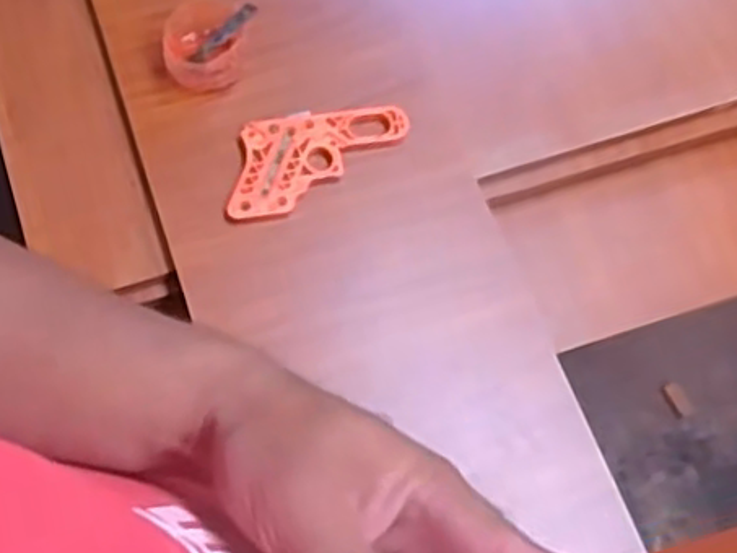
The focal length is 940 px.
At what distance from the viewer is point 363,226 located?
0.862 metres

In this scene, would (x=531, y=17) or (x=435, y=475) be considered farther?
(x=531, y=17)

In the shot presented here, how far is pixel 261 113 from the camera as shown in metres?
0.891

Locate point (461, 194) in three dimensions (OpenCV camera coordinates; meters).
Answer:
(0.085, -0.076, 0.879)

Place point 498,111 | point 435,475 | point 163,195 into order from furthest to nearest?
point 498,111 → point 163,195 → point 435,475

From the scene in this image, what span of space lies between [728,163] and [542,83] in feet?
0.714

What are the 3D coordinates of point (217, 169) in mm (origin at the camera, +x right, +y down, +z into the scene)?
(-140, -99, 861)

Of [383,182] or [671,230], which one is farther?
[671,230]

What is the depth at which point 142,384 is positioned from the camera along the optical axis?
13.72 inches

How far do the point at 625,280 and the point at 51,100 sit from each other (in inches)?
23.49

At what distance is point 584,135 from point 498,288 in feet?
0.690

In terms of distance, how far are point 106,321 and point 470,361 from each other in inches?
20.14

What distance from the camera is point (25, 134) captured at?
2.933 feet

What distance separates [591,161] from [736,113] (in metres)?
0.160

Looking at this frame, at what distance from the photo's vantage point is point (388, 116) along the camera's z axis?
0.893m

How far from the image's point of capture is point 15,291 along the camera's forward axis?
1.185 feet

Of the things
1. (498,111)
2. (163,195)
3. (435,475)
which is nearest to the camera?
(435,475)

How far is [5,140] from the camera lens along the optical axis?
893 mm

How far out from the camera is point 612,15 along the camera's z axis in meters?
1.037

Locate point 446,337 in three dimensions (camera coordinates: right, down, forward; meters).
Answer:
(0.067, 0.053, 0.834)

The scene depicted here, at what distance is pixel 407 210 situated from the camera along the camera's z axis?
87.0 centimetres

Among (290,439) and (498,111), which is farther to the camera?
(498,111)

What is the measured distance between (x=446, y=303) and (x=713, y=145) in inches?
15.09
